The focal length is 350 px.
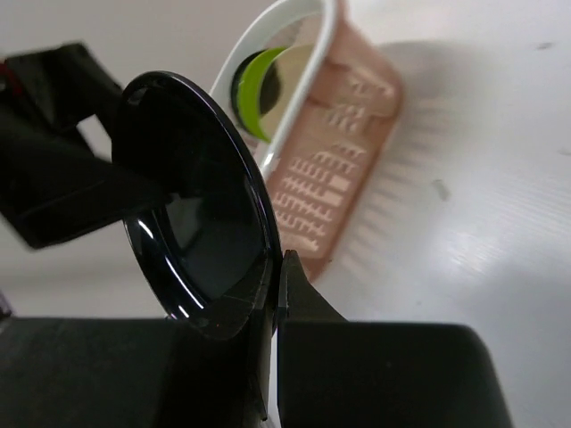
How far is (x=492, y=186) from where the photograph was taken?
0.342m

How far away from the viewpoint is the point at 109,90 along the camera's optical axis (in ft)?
0.817

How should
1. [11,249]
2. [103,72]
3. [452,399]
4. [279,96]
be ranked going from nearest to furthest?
1. [452,399]
2. [103,72]
3. [279,96]
4. [11,249]

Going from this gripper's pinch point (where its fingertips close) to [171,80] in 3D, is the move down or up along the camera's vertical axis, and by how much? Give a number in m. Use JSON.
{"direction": "up", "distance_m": 0.078}

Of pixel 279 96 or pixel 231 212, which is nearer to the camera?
pixel 231 212

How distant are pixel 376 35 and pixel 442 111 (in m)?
0.229

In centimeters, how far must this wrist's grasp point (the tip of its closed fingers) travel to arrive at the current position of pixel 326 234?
32.7

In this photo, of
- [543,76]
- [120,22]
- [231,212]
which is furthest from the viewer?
[120,22]

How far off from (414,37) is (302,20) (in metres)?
0.160

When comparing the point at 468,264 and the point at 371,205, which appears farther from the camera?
the point at 371,205

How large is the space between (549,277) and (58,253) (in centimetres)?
86.0

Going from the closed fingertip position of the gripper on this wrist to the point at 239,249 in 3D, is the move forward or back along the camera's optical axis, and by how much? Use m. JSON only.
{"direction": "forward", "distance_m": 0.027}

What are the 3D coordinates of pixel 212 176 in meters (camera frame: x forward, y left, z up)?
(0.173, 0.040, 0.017)

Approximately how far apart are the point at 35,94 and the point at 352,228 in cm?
36.8

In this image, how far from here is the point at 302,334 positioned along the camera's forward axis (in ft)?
0.106

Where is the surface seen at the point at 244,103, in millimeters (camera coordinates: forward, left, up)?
(529, 75, 163)

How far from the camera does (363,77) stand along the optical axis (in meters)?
0.406

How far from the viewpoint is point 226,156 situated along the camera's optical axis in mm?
157

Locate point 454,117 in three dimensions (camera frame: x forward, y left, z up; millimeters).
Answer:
(401, -186, 109)

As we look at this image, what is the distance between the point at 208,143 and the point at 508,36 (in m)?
0.380

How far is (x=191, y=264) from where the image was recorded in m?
0.217

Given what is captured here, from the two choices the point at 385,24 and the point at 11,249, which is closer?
the point at 385,24

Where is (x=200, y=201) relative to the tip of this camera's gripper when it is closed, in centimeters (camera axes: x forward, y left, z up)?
(4.0, 4.4, 2.4)

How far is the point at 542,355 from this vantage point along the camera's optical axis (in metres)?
0.271

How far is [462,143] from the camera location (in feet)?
1.258

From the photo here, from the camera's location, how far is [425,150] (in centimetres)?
42.1

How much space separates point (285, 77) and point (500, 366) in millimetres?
404
